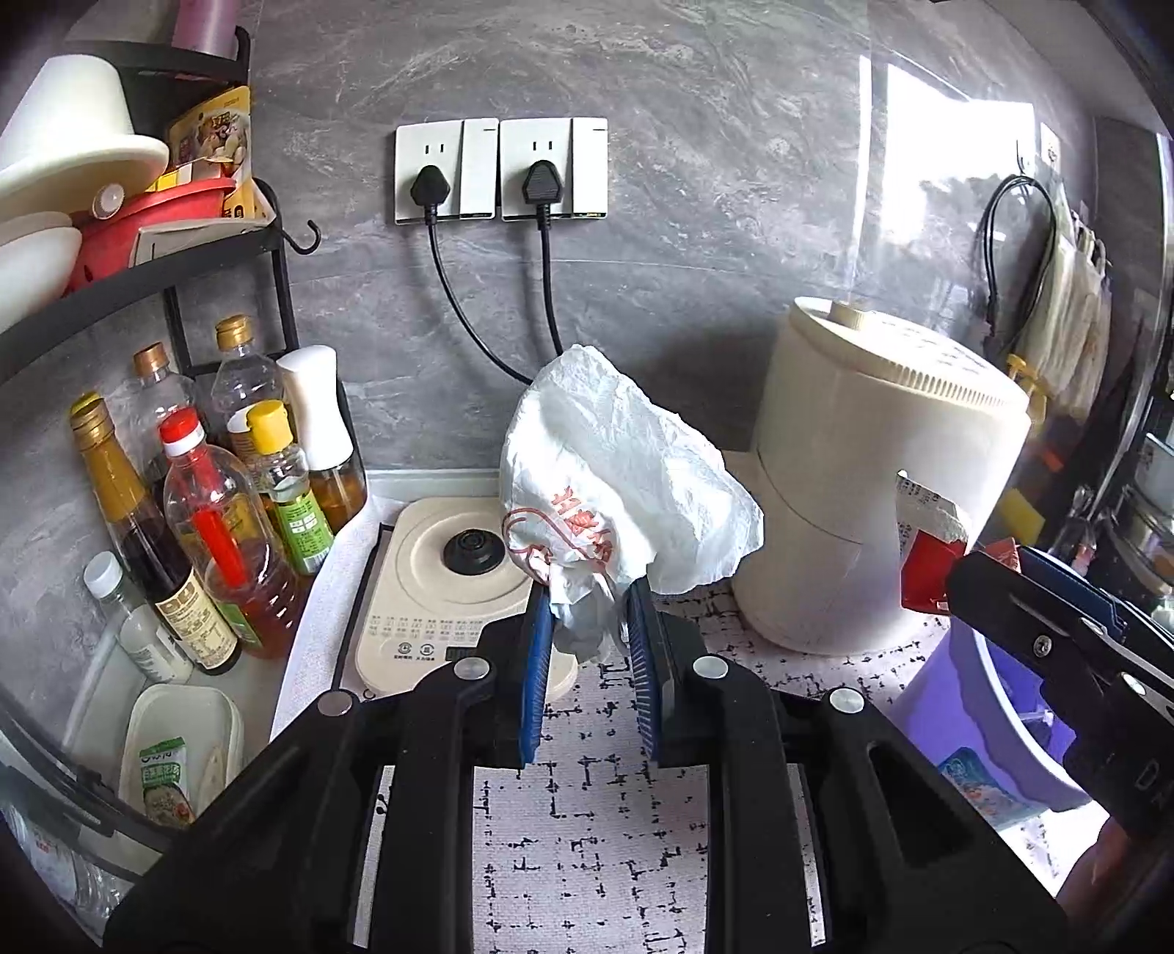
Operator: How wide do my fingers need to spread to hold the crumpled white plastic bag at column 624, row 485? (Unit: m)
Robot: Around 0.054 m across.
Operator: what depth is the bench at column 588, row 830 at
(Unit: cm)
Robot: That's 22.1 cm.
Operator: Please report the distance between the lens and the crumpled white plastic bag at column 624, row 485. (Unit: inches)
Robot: Roughly 4.2 in.
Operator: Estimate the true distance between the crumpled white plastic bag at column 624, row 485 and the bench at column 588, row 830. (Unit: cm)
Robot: Close to 25.3 cm.
